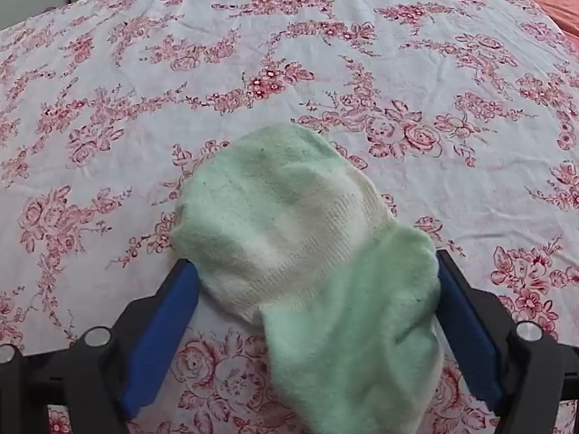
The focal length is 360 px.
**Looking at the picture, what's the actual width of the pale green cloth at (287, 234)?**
0.056 meters.

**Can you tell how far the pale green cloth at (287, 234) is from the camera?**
0.123 meters.

